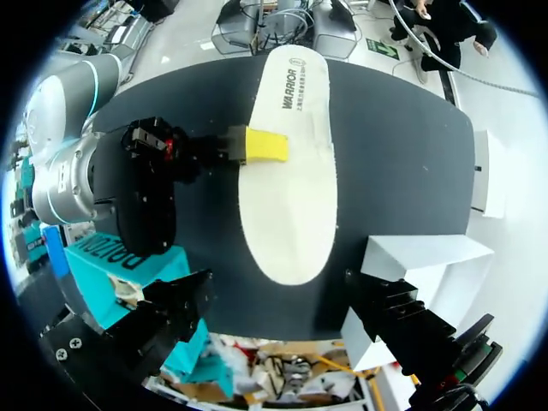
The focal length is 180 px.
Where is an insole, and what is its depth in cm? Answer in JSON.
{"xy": [291, 163], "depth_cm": 14.8}
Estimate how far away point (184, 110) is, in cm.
28.7
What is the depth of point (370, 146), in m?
0.297
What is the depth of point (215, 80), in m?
0.274
